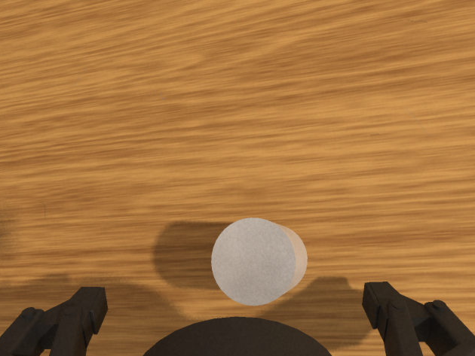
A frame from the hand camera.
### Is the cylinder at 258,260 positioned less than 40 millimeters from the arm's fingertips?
yes

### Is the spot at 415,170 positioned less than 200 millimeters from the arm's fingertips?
yes

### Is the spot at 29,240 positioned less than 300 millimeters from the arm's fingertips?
yes

